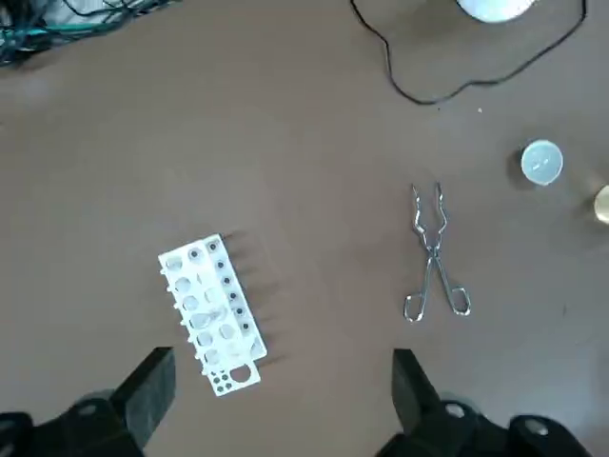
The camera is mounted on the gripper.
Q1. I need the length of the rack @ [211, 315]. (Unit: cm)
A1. 22.3

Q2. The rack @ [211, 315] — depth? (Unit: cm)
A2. 53.0

